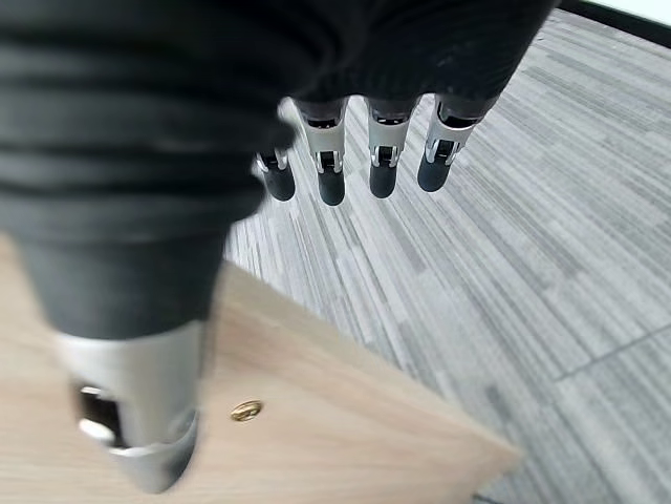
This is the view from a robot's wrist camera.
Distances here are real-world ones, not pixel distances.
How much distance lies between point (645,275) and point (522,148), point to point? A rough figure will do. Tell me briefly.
Going straight from point (645,275) to point (522,148) covers 16 inches.

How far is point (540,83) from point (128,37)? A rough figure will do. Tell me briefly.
From point (540,83) to point (128,37) it is 48 inches.

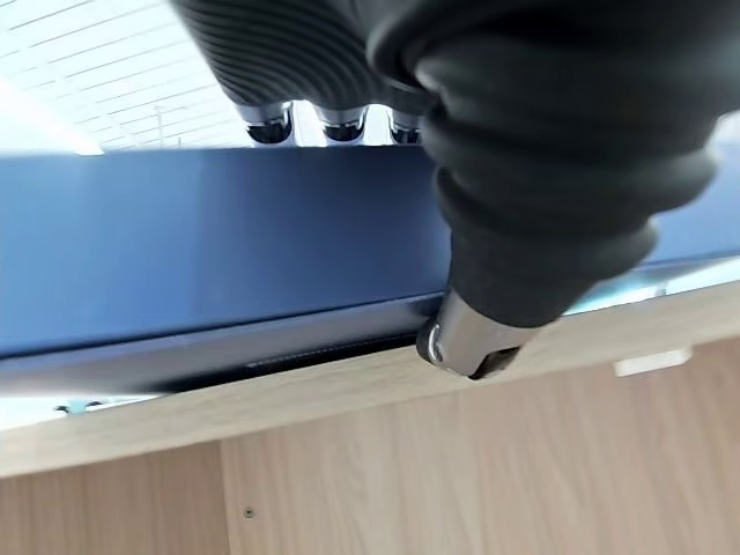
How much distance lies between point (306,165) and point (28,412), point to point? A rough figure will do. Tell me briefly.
Going straight from point (306,165) to point (28,412) covers 6 inches.

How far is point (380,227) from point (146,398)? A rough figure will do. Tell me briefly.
From point (380,227) to point (146,398) it is 5 inches.

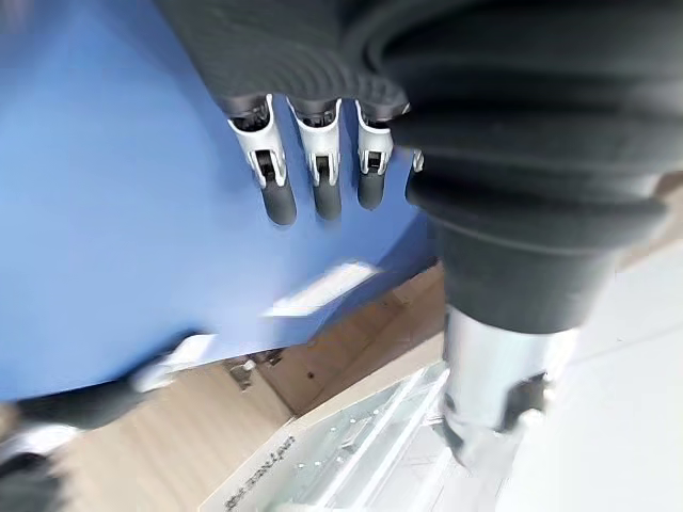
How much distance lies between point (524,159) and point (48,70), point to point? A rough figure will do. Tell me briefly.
Going straight from point (524,159) to point (48,70) covers 4 inches.

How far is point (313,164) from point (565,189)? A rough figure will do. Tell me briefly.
From point (313,164) to point (565,189) it is 4 inches.

